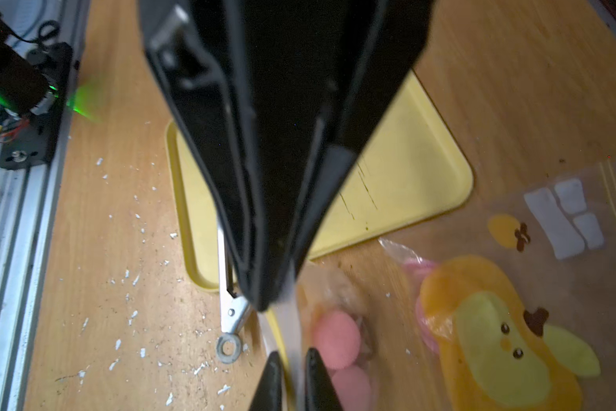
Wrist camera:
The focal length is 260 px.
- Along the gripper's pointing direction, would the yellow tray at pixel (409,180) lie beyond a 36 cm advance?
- Nope
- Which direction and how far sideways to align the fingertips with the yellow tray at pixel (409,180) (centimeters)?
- Close to 13 cm to the right.
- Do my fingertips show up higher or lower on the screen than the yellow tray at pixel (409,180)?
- In the camera image, the fingertips appear lower than the yellow tray at pixel (409,180).
